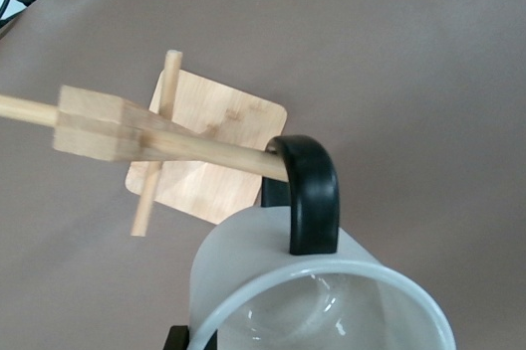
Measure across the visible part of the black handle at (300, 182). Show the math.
Actual size ≈ 4.4 cm
Edges: (300, 135), (300, 255)
Size in pixels = 255 - 135 = 120 px
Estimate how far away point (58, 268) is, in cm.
52.6
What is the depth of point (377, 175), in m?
0.468
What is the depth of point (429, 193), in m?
0.465
